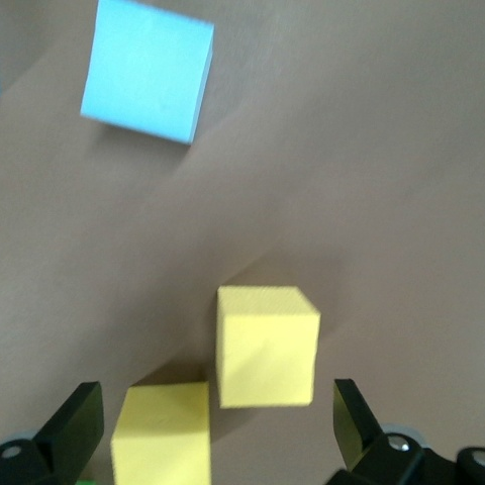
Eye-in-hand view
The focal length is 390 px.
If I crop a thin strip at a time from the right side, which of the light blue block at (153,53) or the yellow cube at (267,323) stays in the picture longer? The light blue block
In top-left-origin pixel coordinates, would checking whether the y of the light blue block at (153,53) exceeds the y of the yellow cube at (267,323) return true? No
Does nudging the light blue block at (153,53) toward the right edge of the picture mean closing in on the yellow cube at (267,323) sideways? Yes
